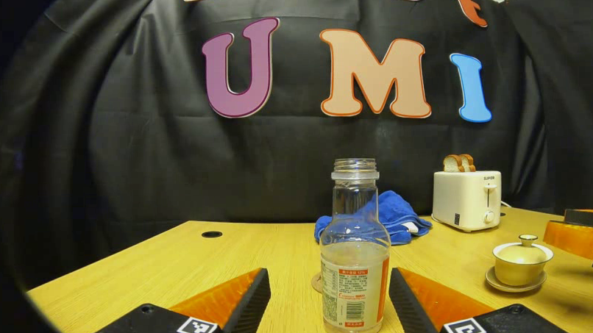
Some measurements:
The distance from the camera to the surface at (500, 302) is 6.0 inches.
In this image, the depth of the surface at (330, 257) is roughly 6.8 inches.
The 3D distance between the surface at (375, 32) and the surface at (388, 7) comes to 6.2 inches.
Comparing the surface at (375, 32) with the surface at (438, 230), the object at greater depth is the surface at (375, 32).
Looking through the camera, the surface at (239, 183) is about 26.3 inches away.
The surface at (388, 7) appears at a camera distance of 23.1 inches.
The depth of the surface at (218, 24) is 24.5 inches.
